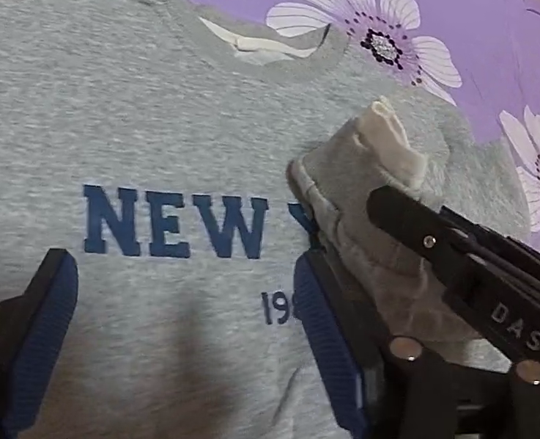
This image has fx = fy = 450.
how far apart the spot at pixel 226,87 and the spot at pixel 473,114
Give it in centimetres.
28.8 centimetres

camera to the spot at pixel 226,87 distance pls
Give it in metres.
0.255 metres

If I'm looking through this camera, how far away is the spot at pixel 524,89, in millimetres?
539 millimetres

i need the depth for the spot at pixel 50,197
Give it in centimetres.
17.6 centimetres

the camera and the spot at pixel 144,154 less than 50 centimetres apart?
yes

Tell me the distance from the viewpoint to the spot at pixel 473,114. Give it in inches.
16.5 inches

